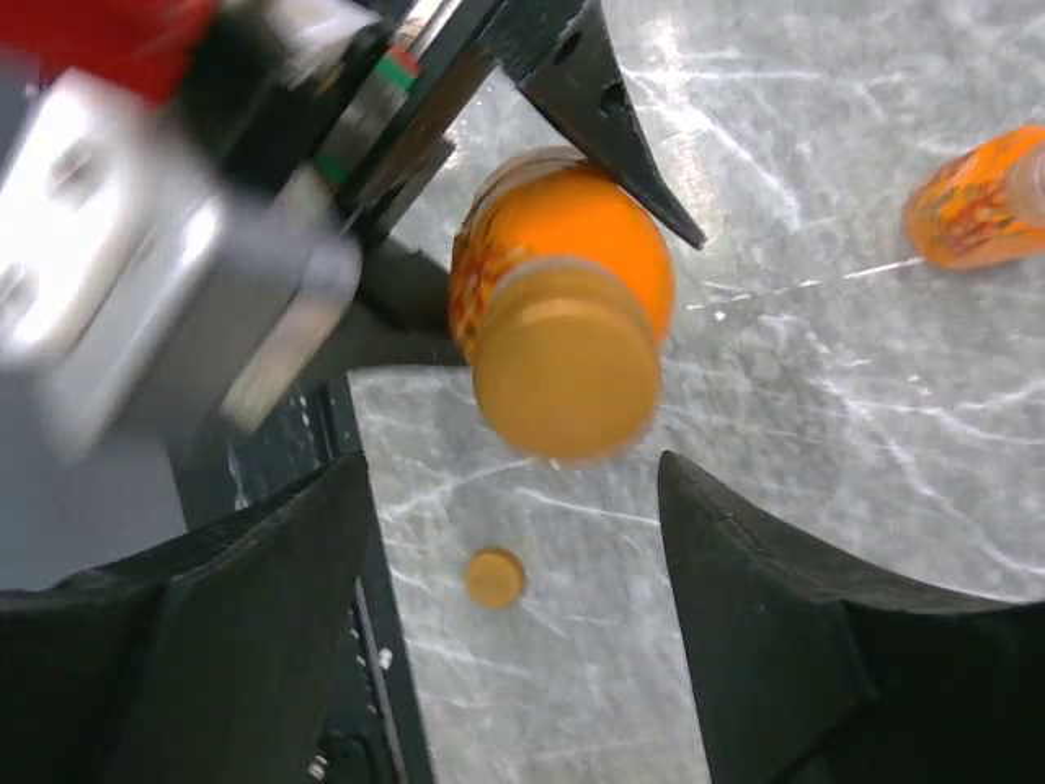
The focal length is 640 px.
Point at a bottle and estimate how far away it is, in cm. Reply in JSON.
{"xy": [560, 273], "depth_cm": 13.8}
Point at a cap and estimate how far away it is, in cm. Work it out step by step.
Pixel: (567, 358)
Endpoints: (566, 260), (566, 461)
Size in the image = 461 − 260 = 201 px
True size ≈ 4.4 cm
Depth = focal length × true size / size in the image = 640 × 4.4 / 201 = 14.0 cm
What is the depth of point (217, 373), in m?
0.086
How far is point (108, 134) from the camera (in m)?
0.074
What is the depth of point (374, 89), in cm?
11.8
